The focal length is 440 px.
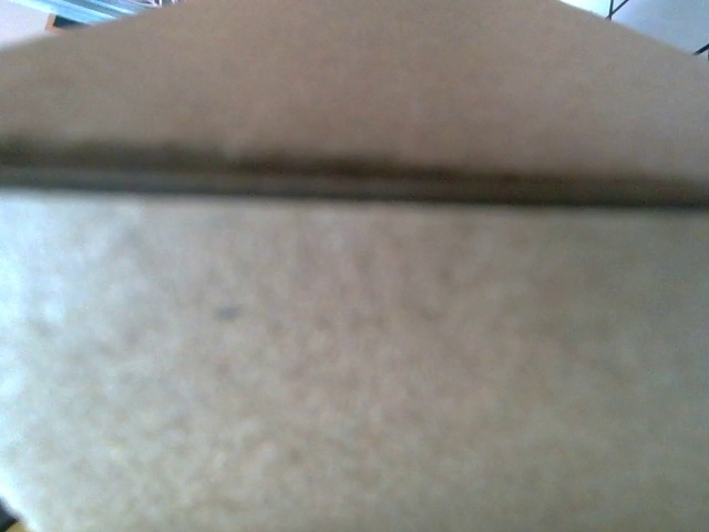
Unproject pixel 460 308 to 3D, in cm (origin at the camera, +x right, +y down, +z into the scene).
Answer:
(1.1, 0.4, 4.7)

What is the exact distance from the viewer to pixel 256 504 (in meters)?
0.054

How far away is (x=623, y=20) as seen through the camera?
0.365m

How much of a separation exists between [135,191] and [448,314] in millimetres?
34

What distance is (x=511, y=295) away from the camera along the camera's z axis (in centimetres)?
4.7

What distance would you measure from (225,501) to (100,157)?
0.140 ft

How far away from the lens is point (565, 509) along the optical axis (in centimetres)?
5.3

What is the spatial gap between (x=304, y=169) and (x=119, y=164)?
1.8cm

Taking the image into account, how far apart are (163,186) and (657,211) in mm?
49

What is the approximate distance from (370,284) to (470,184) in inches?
0.56

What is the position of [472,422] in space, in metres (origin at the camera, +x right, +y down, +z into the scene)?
(0.014, 0.018, 0.051)

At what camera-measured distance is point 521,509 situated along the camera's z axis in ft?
0.174

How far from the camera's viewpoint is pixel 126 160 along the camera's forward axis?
0.043 m

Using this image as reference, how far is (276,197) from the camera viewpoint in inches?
1.70

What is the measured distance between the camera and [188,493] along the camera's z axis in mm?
54

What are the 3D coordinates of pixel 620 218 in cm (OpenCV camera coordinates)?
(2.7, -0.5, 4.3)

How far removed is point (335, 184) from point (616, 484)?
0.163ft

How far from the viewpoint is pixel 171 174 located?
0.043m
